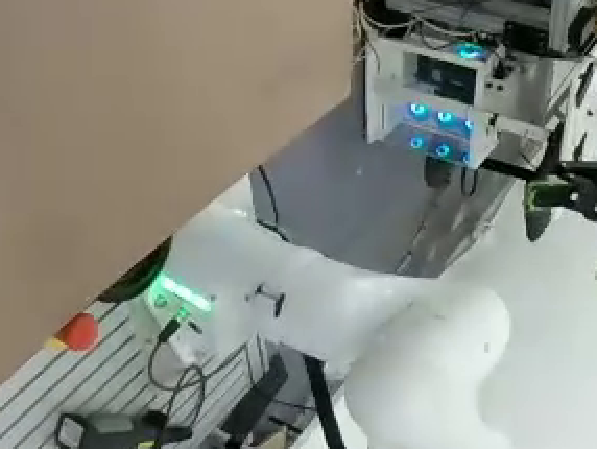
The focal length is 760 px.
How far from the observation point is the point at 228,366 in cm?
109.9

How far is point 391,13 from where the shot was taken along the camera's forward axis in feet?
8.54

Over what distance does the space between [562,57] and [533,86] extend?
276 millimetres

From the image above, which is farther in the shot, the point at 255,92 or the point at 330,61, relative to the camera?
the point at 330,61

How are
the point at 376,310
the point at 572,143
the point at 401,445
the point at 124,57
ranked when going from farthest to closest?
the point at 572,143 → the point at 376,310 → the point at 401,445 → the point at 124,57

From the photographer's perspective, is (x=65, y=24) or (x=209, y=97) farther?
(x=209, y=97)

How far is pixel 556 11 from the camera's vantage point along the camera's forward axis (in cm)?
213.2

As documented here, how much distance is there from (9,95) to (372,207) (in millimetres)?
2794

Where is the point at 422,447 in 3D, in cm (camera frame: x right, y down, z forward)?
(12.1, 21.7, 70.9)

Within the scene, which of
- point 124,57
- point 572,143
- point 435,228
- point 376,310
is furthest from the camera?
point 435,228

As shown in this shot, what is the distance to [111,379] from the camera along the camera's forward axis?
88.6 cm

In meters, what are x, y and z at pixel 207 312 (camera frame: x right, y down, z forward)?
(-0.104, 0.099, 0.856)

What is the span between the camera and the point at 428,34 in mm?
2602

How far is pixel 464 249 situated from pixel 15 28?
12.523 feet

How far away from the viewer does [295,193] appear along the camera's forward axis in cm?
266.2

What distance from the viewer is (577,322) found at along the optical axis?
3.64 meters

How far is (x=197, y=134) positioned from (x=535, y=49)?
195.1 centimetres

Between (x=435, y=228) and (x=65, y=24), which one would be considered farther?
(x=435, y=228)

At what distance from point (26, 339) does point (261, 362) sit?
671 mm

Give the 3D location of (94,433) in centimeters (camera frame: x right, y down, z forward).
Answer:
(-24.0, 23.7, 83.5)

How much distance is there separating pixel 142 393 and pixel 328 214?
201.1 cm

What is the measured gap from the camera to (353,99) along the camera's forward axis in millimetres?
2779

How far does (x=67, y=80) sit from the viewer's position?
0.52m
